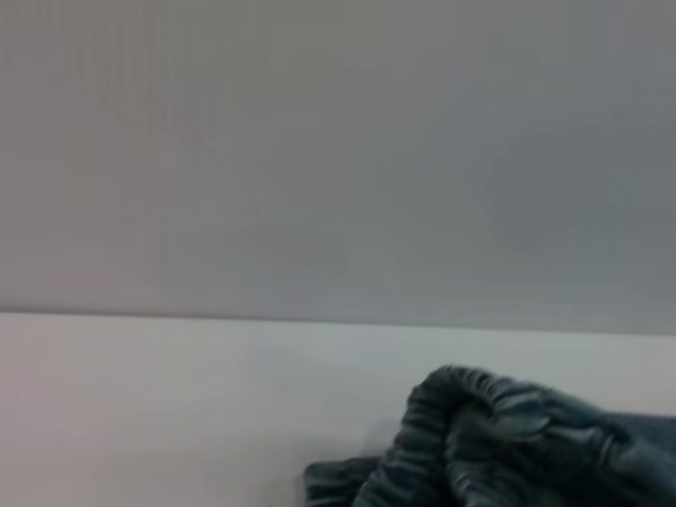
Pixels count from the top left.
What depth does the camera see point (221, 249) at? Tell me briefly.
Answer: Around 13.0 inches.
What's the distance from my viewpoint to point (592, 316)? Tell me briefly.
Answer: Its depth is about 15.6 inches.
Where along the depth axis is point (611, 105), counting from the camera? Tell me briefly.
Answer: It's about 11.8 inches away.
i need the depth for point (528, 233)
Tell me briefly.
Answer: Roughly 13.6 inches.
